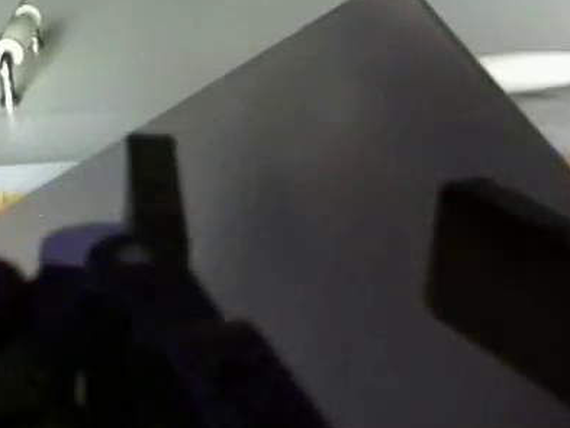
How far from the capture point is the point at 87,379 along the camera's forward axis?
0.12 metres

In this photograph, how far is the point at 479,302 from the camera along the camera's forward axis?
0.16 metres

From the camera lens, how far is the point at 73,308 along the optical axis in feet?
0.40

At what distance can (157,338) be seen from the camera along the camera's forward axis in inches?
4.04

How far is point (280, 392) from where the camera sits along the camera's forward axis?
97 millimetres

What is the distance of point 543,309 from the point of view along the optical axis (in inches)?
5.45

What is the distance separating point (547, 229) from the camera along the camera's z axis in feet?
0.47
